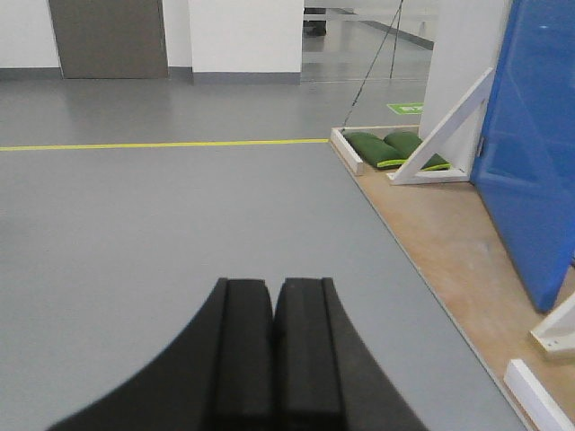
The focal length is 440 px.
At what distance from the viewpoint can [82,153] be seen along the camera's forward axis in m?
2.46

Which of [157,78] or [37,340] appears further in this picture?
[157,78]

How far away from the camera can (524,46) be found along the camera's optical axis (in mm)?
1704

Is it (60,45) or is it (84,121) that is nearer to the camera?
(84,121)

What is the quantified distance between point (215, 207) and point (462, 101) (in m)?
1.20

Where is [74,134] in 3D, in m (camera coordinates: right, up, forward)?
(-1.231, 0.384, 2.722)

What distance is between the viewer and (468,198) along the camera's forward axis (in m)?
2.03

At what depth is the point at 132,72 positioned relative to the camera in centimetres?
396.7

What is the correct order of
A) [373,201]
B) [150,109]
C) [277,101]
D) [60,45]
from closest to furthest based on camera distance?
1. [373,201]
2. [150,109]
3. [277,101]
4. [60,45]

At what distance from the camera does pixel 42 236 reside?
172.6 centimetres

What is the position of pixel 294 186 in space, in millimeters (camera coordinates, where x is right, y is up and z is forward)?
(86, 52, 2146)

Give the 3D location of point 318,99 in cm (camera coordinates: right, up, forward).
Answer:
(33.0, 77.2, 349.8)

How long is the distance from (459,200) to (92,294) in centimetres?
155.5

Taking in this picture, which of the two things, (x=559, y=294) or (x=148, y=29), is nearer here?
(x=559, y=294)

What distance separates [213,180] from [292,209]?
1.560ft

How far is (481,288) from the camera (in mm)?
1471

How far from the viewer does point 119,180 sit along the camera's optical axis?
2.17m

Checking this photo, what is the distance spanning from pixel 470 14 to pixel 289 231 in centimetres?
134.0

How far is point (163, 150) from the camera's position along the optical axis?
2520 mm

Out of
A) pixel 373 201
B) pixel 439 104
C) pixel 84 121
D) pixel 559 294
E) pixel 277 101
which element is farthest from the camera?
pixel 277 101

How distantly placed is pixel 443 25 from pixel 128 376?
214.1cm

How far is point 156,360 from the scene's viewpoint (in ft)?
0.33

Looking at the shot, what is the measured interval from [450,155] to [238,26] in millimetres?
2186
